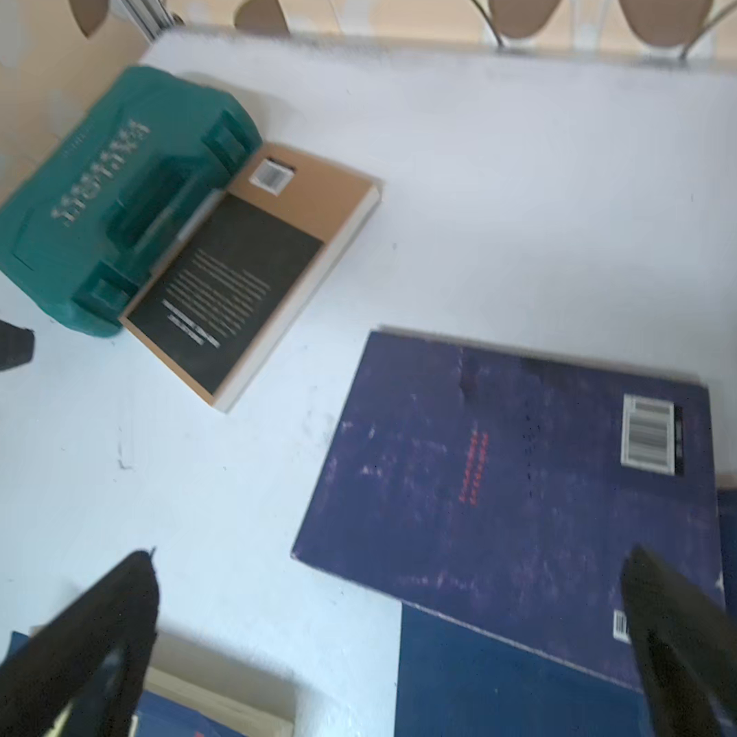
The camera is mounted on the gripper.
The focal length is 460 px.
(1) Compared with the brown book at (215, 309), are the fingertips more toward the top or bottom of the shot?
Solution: The fingertips are nearer the bottom of the shot than the brown book at (215, 309).
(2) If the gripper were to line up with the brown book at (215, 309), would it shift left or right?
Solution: Hmm, left.
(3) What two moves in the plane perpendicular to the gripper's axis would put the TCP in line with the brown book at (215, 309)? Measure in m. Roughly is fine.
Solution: To line the gripper up with the brown book at (215, 309) in its own frame, it should move 0.14 metres to the left and 0.08 metres down.
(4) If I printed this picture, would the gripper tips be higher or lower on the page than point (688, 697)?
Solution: The gripper tips are higher in the picture.
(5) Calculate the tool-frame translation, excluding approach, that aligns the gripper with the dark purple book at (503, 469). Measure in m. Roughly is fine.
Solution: It's 0.07 metres to the right and 0.10 metres down.
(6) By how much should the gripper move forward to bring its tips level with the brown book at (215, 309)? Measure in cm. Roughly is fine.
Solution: Roughly 29 centimetres ahead of the tips.
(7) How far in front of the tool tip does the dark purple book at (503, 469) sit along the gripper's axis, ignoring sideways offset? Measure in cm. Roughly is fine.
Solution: About 14 centimetres.
